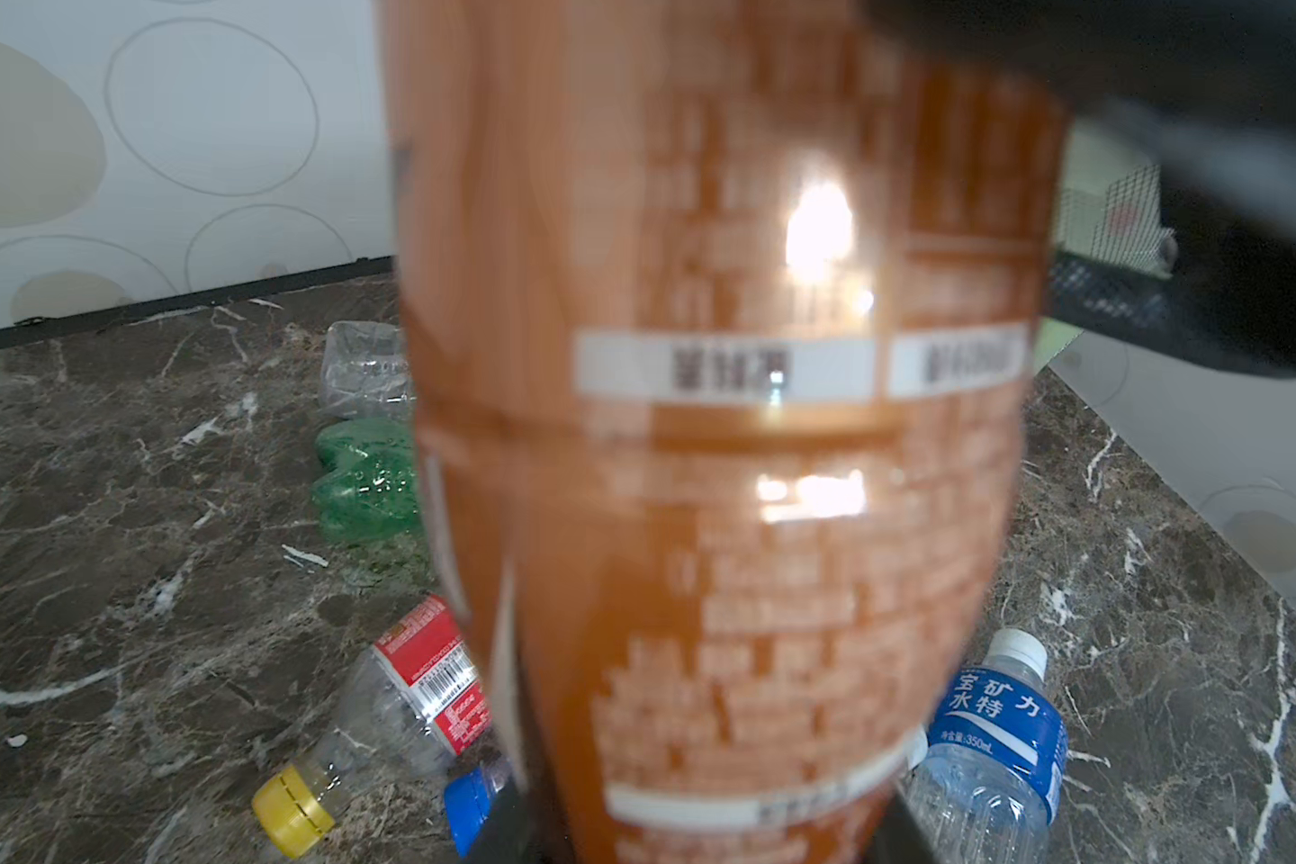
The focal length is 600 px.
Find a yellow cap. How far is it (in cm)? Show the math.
Position in the image: (296, 820)
Edges: (267, 782), (314, 844)
Size in pixels = √((314 - 267)² + (844 - 782)²) = 78 px
Physical size ≈ 2.9 cm
Depth = focal length × physical size / size in pixels = 600 × 2.9 / 78 = 22.3 cm
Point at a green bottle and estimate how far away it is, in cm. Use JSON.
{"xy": [368, 490], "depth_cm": 30.6}
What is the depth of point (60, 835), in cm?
24.4
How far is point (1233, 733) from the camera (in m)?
0.411
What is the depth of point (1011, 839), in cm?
28.1
